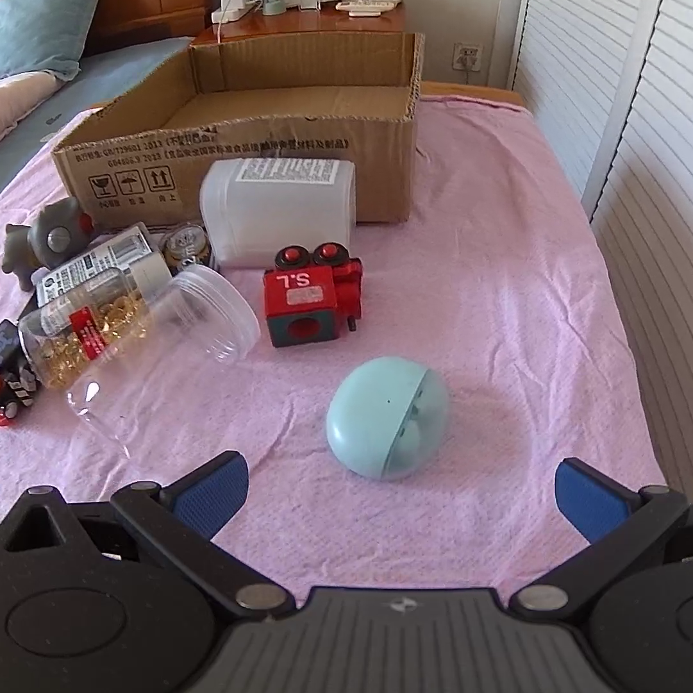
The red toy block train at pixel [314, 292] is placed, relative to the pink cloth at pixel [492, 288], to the left in this shot.
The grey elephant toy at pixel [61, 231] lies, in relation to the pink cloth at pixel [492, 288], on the left side of it in the image.
